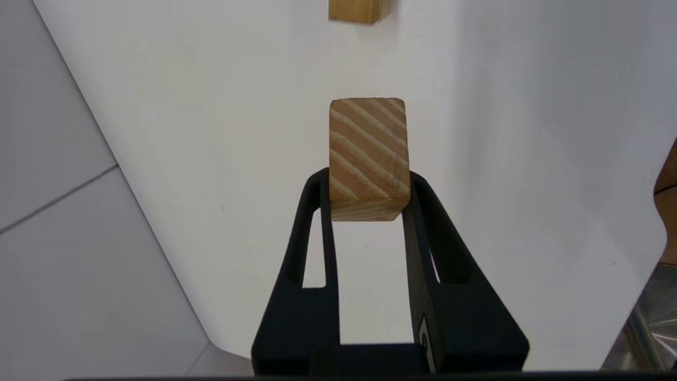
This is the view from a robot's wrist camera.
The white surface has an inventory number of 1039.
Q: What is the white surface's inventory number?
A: 1039
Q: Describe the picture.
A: A black two-fingered gripper holds a striped wooden block above a white surface, with part of another wooden piece at the top edge and grey tiles to the left.
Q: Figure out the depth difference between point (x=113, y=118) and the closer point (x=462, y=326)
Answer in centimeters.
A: 35.0
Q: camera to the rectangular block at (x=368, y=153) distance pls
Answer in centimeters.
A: 10.9
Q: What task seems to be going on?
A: Picking up or placing wooden blocks
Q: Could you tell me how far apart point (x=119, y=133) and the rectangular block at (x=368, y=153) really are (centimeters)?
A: 44.0
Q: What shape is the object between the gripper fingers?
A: A rectangular block
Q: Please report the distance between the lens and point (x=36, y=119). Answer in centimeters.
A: 37.3
